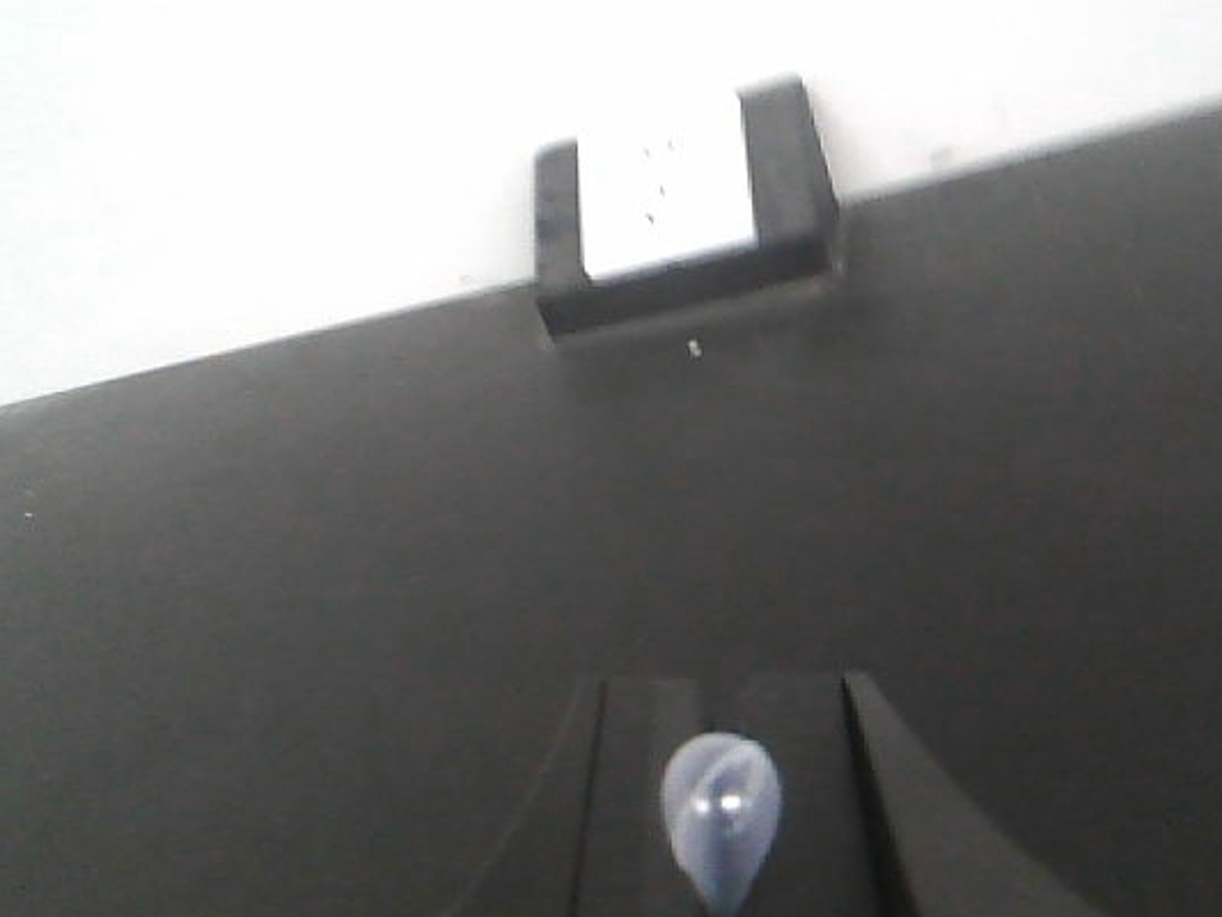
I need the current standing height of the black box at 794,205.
roughly 0.065 m
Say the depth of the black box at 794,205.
roughly 0.522 m
